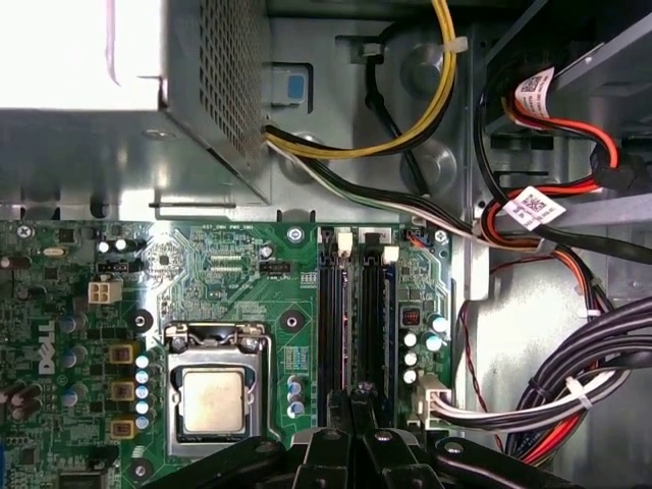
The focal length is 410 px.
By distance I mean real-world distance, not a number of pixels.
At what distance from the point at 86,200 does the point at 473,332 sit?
8.20 inches

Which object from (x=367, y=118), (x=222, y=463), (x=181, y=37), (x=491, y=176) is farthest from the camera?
(x=367, y=118)

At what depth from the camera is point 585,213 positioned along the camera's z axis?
122 millimetres

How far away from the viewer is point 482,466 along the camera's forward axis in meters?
0.092

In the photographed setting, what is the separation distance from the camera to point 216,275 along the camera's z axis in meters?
0.202

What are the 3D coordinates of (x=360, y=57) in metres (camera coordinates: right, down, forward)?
(0.019, -0.102, 0.213)

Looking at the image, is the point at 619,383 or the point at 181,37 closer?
the point at 181,37

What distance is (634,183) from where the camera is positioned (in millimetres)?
127

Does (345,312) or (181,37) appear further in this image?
(345,312)

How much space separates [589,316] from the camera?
0.165 meters

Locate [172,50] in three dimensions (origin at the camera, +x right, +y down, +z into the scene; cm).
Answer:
(-2.4, -3.2, 6.3)

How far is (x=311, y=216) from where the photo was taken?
0.212 metres

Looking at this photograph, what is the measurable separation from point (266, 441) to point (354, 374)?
0.102 m

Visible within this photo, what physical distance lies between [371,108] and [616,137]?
12.9cm

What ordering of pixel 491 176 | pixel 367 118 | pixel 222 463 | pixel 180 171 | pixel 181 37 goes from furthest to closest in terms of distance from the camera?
pixel 367 118 → pixel 491 176 → pixel 180 171 → pixel 222 463 → pixel 181 37

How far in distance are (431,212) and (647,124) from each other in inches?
4.30

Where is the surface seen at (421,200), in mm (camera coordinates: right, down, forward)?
(48, -25, 203)

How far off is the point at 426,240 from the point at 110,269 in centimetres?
15.7

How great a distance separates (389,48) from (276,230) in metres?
0.115

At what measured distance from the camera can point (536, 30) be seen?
0.164m

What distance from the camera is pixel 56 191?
6.31 inches

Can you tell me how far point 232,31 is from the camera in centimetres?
11.1
